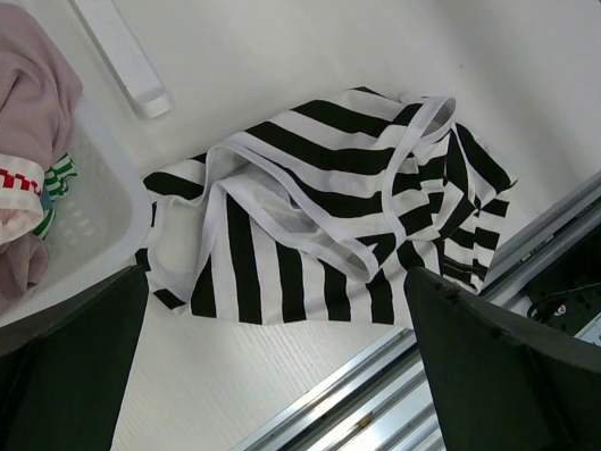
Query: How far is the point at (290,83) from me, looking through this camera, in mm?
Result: 442 mm
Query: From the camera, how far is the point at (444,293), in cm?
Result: 12.1 cm
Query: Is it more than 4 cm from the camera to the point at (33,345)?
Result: yes
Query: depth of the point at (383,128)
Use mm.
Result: 363 mm
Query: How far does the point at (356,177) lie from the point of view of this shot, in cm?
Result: 35.7 cm
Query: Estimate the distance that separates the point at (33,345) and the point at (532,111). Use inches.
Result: 22.0 in
